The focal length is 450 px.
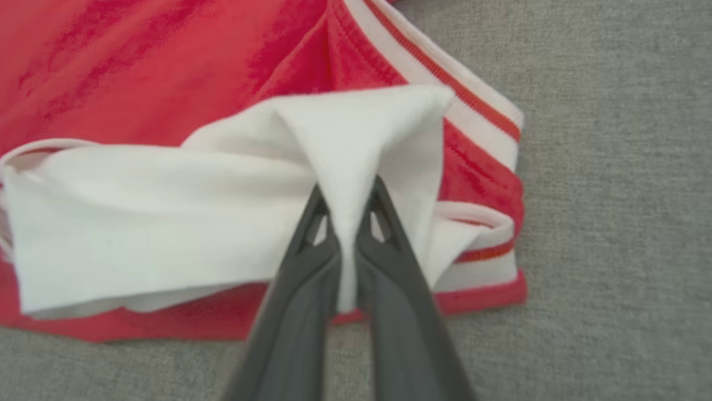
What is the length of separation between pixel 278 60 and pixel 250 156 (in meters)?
0.082

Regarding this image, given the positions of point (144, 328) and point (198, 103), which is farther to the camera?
point (198, 103)

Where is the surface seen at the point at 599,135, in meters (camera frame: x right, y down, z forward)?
(0.074, -0.020, 0.138)

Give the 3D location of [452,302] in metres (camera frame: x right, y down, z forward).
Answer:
(0.026, 0.026, 0.124)

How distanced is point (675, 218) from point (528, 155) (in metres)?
0.041

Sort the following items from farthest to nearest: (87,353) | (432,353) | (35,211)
1. (87,353)
2. (35,211)
3. (432,353)

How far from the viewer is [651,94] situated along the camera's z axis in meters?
0.140

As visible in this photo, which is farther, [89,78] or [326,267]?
[89,78]

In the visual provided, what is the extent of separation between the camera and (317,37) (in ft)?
0.534

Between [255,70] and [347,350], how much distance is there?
11.4 cm

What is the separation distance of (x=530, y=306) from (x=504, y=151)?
0.138 ft

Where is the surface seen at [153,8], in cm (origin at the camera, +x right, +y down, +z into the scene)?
(-9.9, -9.4, 20.9)

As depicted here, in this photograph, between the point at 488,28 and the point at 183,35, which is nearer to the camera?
the point at 488,28

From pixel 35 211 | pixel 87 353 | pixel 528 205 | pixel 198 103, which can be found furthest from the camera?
pixel 198 103

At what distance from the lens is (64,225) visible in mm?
113

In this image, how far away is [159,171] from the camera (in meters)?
0.115

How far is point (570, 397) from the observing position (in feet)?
0.381

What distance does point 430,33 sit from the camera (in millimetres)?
172

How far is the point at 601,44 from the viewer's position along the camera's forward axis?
0.497ft

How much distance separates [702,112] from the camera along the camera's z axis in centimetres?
13.4

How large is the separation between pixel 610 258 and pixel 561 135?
0.039m

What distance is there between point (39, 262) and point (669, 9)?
0.679ft

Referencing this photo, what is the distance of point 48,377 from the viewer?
0.517 feet
